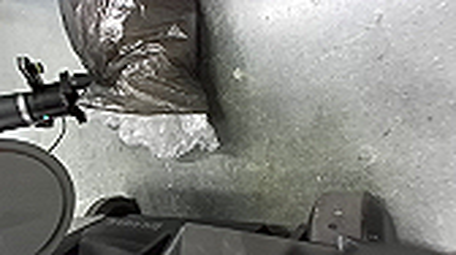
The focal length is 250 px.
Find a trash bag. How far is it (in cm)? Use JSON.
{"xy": [131, 36], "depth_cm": 36.3}
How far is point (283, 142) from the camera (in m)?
0.39
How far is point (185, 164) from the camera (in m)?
0.54
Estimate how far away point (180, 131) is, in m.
0.42
